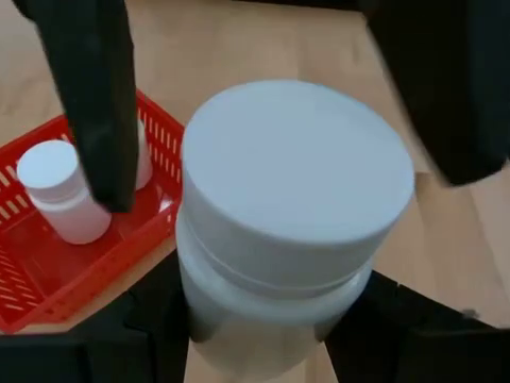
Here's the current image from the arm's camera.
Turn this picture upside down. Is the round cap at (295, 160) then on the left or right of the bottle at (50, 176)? left
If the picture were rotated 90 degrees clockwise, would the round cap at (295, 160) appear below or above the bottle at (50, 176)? below
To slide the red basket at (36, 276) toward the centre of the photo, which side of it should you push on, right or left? left
